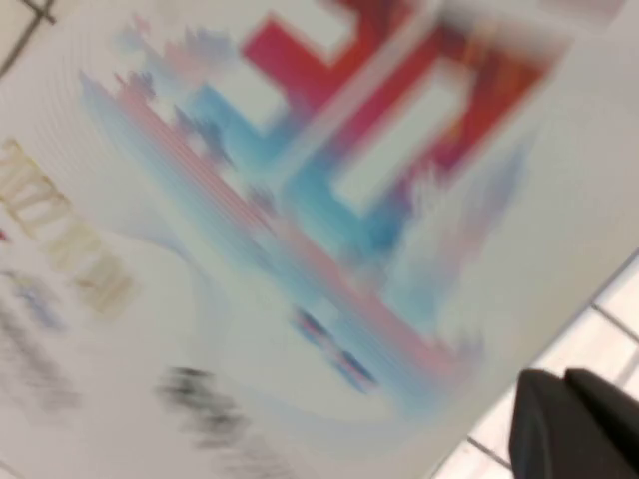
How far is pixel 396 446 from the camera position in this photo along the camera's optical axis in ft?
0.854

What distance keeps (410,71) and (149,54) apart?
10.6 centimetres

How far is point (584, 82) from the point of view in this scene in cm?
25.7

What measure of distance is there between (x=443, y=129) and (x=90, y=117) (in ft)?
0.469

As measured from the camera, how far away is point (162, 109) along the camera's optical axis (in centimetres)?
24.0

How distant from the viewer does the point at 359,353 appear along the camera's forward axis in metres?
0.255

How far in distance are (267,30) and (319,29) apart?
2.1cm

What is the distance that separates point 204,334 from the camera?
0.248 meters

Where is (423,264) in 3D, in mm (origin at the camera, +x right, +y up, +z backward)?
(47, -4, -256)

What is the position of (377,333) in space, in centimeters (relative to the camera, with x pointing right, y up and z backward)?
(2.7, -3.3, -25.5)

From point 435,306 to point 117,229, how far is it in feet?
0.447

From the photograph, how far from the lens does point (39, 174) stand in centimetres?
23.6

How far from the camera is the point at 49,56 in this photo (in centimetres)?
23.5

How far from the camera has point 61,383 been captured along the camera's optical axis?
0.797 feet

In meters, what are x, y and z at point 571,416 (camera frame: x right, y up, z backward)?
(0.039, -0.024, -0.092)

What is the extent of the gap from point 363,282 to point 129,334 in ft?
0.324

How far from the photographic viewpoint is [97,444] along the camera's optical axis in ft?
0.806

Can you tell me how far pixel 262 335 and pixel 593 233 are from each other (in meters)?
0.152
